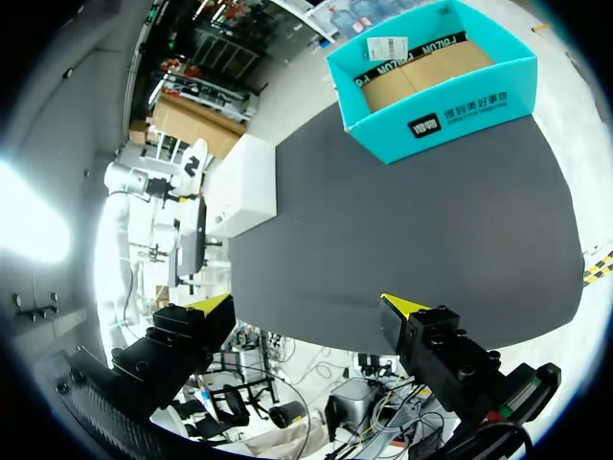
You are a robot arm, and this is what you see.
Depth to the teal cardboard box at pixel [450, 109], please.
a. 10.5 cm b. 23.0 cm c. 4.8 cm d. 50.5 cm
b. 23.0 cm
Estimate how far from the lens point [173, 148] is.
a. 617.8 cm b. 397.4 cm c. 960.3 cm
b. 397.4 cm
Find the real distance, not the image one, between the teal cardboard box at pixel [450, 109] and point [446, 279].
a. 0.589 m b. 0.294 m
b. 0.294 m
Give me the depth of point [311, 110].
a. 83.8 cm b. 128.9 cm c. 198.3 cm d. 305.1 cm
c. 198.3 cm
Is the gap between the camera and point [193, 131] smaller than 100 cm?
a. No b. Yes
a. No
